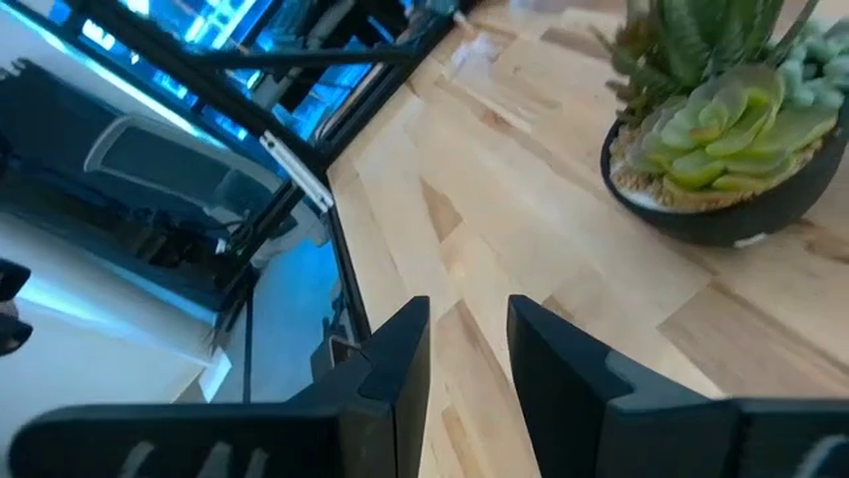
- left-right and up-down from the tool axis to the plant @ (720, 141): right by 4.4 in, up by 1.2 in
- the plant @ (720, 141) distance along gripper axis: 3.4 in
